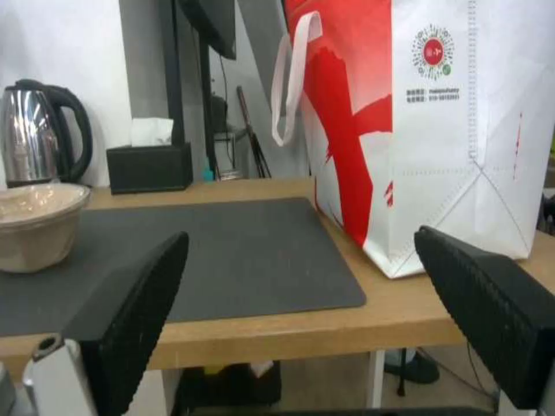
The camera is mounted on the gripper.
Question: Given 20 cm, is point (404,130) nearer the camera than that? True or false?
Answer: False

Question: How far off is point (140,326) from whoever took this picture? (Unit: centimetres) Tell me briefly.
Answer: 7.9 cm or so.

Question: Less than 20 cm between the lens and point (204,275)? True or false?
Answer: False

Question: i need the depth for point (22,200)
(Unit: centimetres) Tell me briefly.
Answer: Close to 41.6 cm.

Question: How far apart, point to point, are point (475,67) and point (528,186)? (Unit: centimetres) Answer in a sentence.
Answer: My estimate is 11.3 cm.

Question: What distance separates point (201,185) from the camera? (Unit: centimetres) Tell me briefly.
Answer: Estimated at 79.3 cm.

Question: Has point (475,67) got more than 19 cm of space between it and the camera? True or false?
Answer: True

Question: Is point (528,186) more than 70 cm from where the picture was taken? True or false?
Answer: False

